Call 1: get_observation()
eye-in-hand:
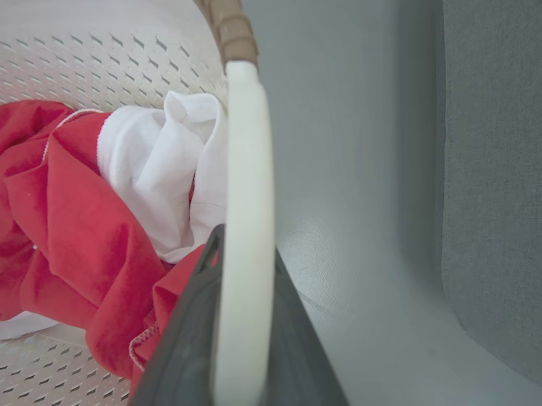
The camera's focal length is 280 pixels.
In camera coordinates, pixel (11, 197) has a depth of 14.3 cm.
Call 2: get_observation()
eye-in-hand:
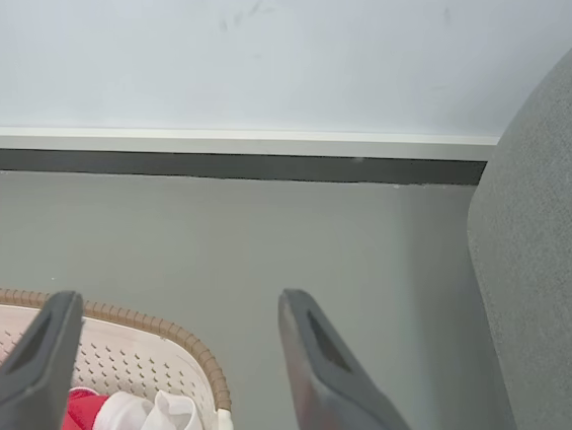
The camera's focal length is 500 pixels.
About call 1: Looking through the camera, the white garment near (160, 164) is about 14.7 cm away.
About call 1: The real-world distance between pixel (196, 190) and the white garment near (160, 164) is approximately 2.6 cm.
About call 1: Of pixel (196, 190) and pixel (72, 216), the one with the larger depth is pixel (196, 190).
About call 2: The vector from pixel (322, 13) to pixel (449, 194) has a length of 25.4 cm.
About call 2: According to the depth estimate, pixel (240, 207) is 59.8 cm from the camera.
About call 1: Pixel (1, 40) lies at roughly 13.9 cm from the camera.
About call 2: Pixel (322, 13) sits 50.6 cm from the camera.
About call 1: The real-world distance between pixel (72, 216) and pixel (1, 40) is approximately 10.5 cm.
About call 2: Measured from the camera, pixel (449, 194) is 62.5 cm away.
